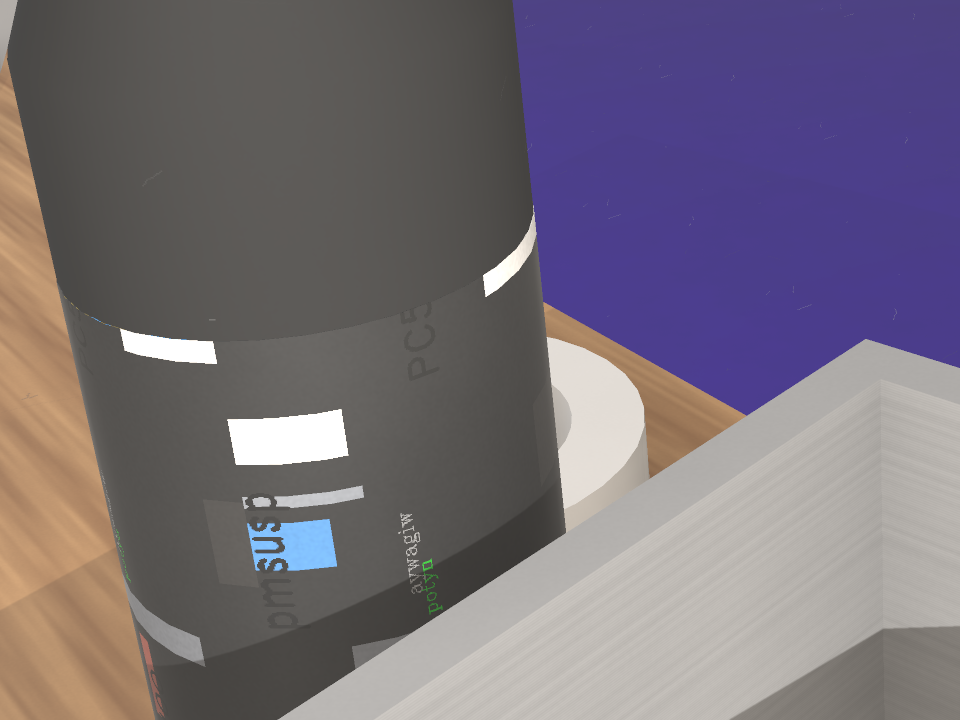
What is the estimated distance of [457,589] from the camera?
0.31 m

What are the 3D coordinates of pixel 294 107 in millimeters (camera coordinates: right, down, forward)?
(-25, -34, 264)

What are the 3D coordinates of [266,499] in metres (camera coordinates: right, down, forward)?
(-0.032, 0.021, 0.292)

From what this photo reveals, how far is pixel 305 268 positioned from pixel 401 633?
6.4cm

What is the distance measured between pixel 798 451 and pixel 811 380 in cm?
1.7

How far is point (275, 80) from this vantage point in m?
0.26

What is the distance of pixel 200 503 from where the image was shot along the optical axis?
0.30 meters

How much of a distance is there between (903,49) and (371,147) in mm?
2379

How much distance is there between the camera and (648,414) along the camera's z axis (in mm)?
553

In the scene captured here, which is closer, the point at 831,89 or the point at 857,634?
the point at 857,634

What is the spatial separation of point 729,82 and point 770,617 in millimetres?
2253

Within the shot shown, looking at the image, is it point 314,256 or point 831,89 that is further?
point 831,89

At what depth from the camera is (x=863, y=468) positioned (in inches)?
12.43

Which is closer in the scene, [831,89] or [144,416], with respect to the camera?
[144,416]

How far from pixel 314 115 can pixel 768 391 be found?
155.2 centimetres

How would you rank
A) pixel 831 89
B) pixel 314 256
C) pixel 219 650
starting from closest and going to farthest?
1. pixel 314 256
2. pixel 219 650
3. pixel 831 89

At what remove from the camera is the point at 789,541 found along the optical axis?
0.31 m

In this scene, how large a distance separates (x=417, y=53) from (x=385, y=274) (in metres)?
0.03

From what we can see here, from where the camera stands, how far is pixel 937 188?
214.9 cm

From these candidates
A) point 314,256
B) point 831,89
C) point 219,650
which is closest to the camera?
point 314,256

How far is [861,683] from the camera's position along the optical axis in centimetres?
33.4

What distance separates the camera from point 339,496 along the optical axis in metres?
0.29

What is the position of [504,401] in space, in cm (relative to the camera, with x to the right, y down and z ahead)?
(0.4, 0.6, 30.2)
